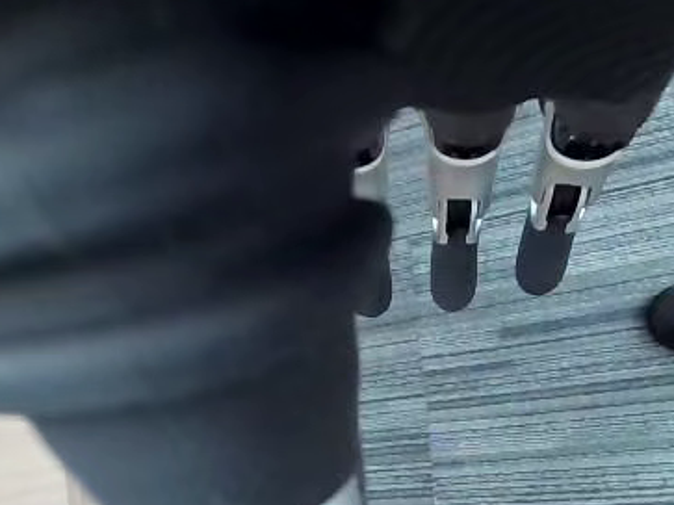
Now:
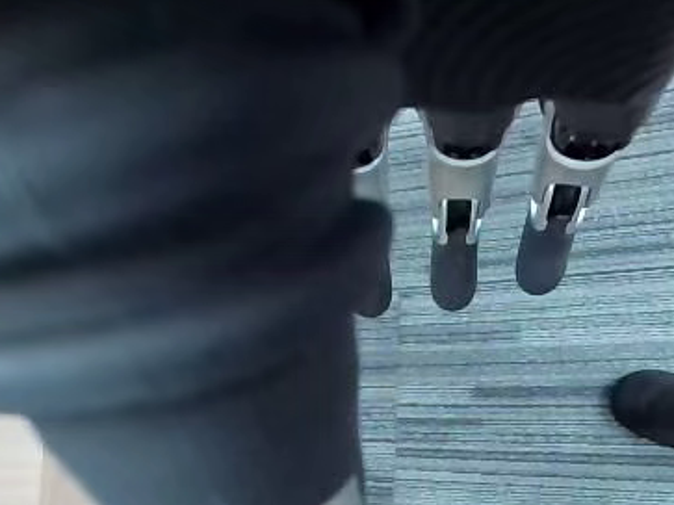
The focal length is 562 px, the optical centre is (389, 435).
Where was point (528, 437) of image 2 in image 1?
[563, 371]
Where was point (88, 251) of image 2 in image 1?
on the gripper
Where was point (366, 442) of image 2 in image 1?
[395, 400]
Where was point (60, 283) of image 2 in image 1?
on the gripper
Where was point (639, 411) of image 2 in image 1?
out of view
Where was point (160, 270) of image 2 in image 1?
on the gripper
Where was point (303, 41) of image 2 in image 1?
on the gripper
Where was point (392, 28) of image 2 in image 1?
on the gripper
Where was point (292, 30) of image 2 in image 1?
on the gripper
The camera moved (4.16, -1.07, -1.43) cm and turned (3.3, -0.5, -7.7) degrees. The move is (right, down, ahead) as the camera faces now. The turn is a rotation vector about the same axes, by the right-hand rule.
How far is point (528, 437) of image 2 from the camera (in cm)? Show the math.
Match in image 1: (563, 371)
Lens distortion: small
Without the rotation = (563, 371) rotated by (-3.3, 0.5, 7.7) degrees = (573, 428)
Shift in x = 573 − 528 = 45 px
Pixels from centre = 573 − 389 = 184 px
Depth = (focal length × move right − pixels from centre × move ahead) / shift = (562 × 4.16 − 184 × (-1.43)) / 45 = (2337.92 − (-263.12)) / 45 = 2601.04 / 45 = 57.8 cm
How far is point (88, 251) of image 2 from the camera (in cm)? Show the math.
Match in image 1: it moves with the camera, so can't triangulate
Depth by eye ≈ 4.3 cm
